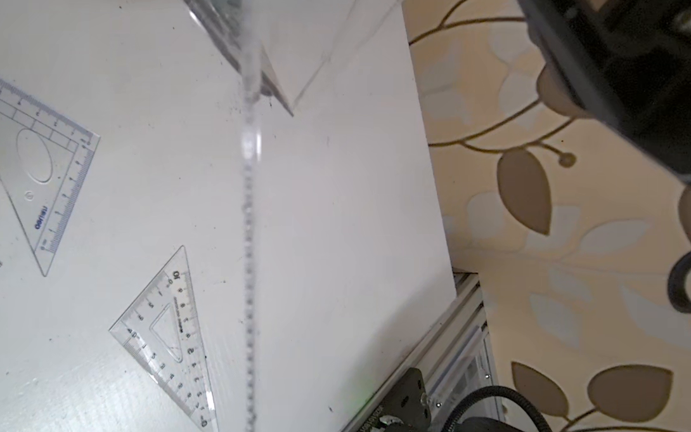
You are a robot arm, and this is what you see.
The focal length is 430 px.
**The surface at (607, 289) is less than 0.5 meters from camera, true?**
no

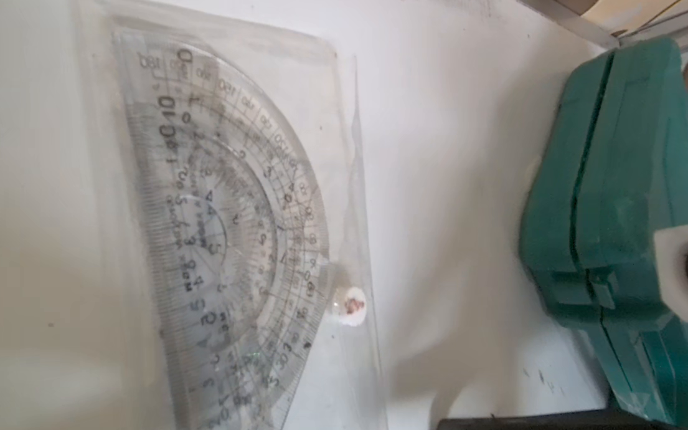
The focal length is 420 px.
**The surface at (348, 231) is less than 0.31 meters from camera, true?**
yes

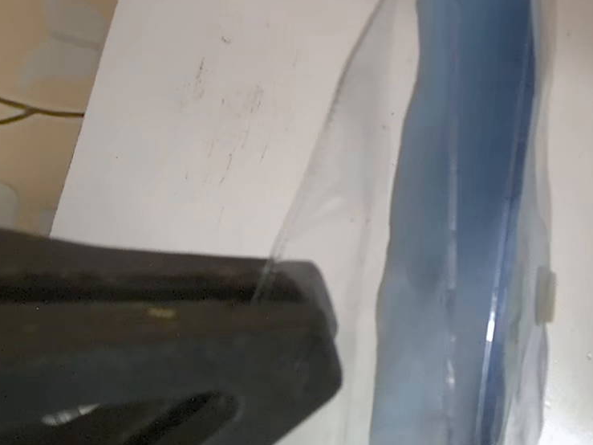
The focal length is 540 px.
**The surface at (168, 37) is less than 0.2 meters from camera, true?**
no

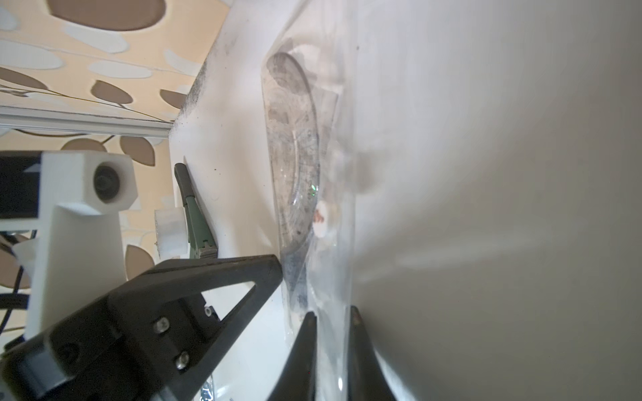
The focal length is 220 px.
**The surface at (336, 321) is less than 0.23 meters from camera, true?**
yes

